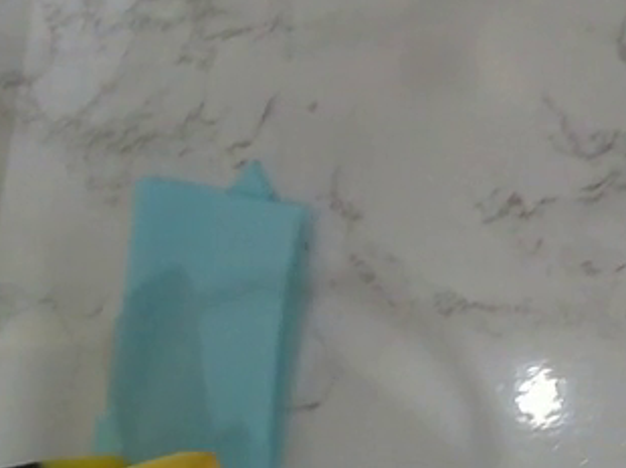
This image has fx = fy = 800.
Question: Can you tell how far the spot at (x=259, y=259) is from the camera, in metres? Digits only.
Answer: 0.273

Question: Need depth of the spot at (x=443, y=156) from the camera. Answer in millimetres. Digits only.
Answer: 217

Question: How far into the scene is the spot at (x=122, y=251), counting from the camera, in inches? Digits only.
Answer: 13.2

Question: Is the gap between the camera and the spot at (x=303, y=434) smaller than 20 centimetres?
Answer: no

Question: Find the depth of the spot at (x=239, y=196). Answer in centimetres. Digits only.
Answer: 28.2

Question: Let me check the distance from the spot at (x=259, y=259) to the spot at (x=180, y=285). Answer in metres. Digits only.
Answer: 0.045

